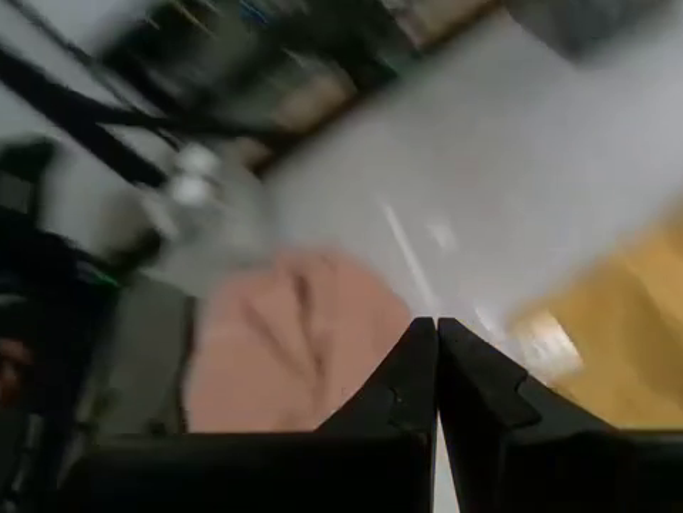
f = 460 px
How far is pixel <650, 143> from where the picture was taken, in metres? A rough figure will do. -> Roughly 0.36 m
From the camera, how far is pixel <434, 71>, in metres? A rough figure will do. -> Roughly 0.61 m
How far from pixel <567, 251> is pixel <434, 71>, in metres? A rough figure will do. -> Roughly 0.35 m
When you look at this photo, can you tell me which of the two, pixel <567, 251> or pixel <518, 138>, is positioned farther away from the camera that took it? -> Pixel <518, 138>
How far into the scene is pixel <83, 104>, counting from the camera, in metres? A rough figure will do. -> Roughly 0.64 m
